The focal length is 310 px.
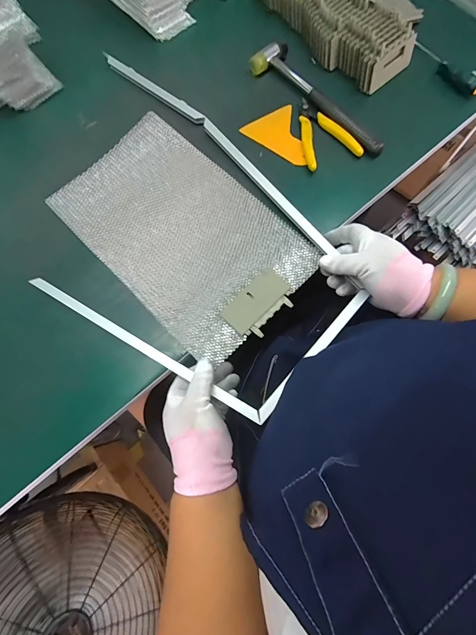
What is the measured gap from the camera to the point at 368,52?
42.1 cm

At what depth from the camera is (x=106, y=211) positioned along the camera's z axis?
0.43m

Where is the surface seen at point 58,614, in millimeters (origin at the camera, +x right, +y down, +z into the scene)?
(-314, 518, 542)

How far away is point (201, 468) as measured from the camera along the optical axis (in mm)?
293

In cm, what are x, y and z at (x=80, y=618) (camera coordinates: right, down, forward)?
(-27.5, 52.6, 54.3)

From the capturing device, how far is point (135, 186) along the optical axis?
1.426 ft

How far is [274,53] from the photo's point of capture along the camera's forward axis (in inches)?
18.02

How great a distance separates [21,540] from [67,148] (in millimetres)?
730

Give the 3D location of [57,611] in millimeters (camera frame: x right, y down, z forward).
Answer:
(-317, 516, 546)

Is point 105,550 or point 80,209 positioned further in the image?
point 105,550

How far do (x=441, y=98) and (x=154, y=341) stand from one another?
54.4cm

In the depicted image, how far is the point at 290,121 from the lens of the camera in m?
0.45

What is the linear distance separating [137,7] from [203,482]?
2.200 ft

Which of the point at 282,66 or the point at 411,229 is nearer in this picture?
the point at 282,66

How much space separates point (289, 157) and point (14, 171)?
1.453ft

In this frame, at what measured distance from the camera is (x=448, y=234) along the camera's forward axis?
53.8 centimetres

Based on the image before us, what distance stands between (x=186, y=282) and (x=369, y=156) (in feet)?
1.00

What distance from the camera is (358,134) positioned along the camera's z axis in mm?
423

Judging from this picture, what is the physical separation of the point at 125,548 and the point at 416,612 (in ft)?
2.36

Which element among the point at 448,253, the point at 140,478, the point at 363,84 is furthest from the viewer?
the point at 140,478

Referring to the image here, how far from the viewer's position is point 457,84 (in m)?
0.45

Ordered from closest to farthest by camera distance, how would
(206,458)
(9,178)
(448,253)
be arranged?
(206,458)
(9,178)
(448,253)

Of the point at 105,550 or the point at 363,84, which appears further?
the point at 105,550
